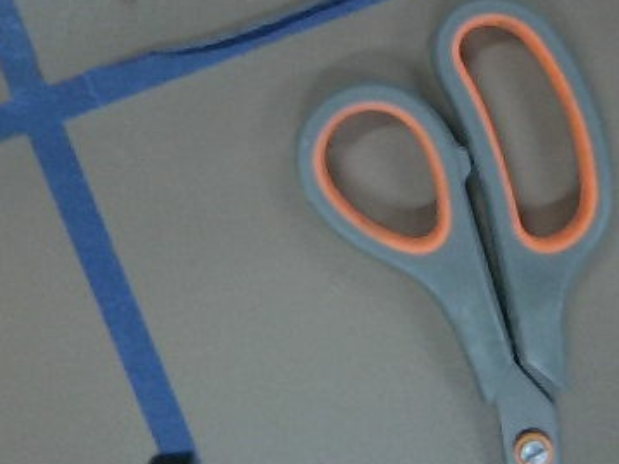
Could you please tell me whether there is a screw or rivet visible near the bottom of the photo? Yes, there is.
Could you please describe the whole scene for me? A pair of closed scissors with grey and orange handles lies on a plain grey surface, partly cut off at the bottom of the view. To the left, strips of blue tape cross each other on the surface.
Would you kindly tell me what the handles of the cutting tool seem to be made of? They seem to be made of plastic.
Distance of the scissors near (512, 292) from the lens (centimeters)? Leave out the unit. 20.8
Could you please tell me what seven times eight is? Fifty-six.
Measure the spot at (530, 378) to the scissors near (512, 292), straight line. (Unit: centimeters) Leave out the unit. 2.5
